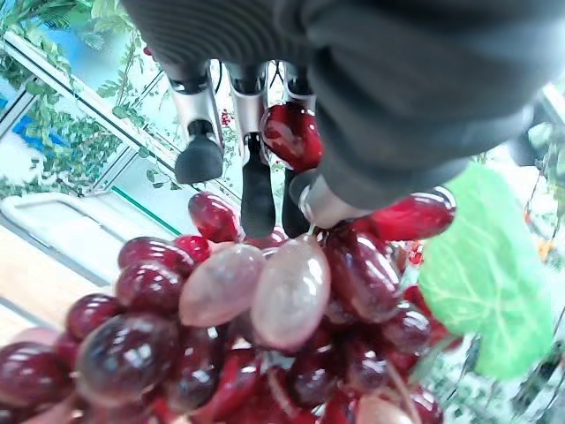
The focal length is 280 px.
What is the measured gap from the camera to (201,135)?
0.444 ft

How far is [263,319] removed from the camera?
9.7cm

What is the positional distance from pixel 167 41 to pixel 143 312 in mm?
87

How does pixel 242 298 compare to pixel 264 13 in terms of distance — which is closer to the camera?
pixel 264 13

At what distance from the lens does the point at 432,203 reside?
0.367ft

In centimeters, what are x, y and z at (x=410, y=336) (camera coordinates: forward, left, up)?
(11.2, -5.0, -4.4)

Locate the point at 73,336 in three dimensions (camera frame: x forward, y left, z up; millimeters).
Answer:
(97, 75, -38)

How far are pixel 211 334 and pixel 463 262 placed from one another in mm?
166

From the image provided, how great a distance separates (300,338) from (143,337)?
0.052 m

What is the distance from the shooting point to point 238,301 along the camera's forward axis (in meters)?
0.102

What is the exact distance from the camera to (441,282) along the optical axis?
18.2cm

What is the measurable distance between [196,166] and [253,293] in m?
0.069

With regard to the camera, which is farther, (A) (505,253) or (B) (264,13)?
(A) (505,253)

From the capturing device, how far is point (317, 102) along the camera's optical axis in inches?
2.64

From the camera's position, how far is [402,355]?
0.116 meters

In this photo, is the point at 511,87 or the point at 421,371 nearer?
the point at 511,87

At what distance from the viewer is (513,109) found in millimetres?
54

